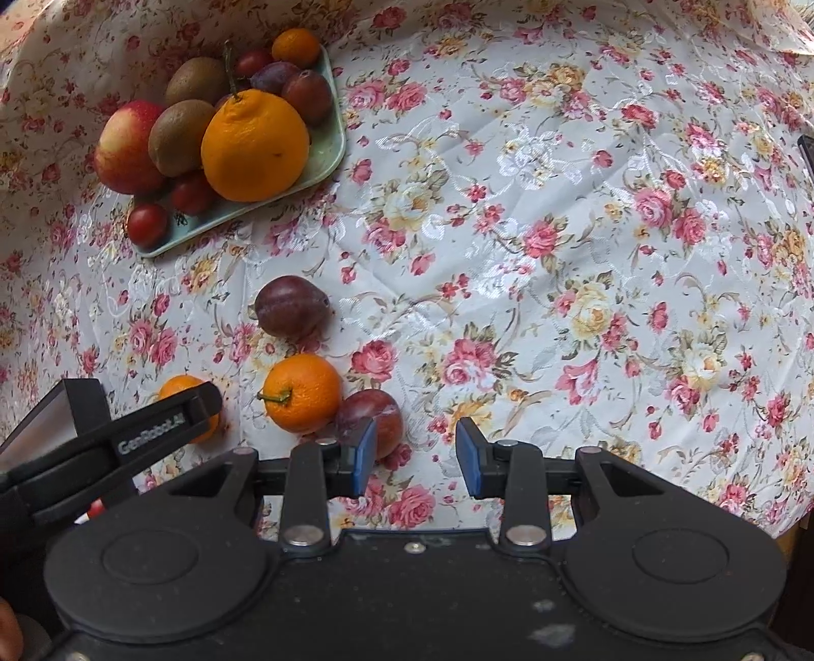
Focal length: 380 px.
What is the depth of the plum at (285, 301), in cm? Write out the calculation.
Actual size ~ 3.5 cm
Opposite edges: (270, 281), (310, 333)
Apparent size = sqrt((310 - 270)**2 + (333 - 281)**2) = 66 px
Depth = focal length * actual size / apparent size = 380 * 3.5 / 66 = 20.2 cm
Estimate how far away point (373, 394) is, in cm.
18.0
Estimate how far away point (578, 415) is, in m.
0.19
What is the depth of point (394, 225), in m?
0.21
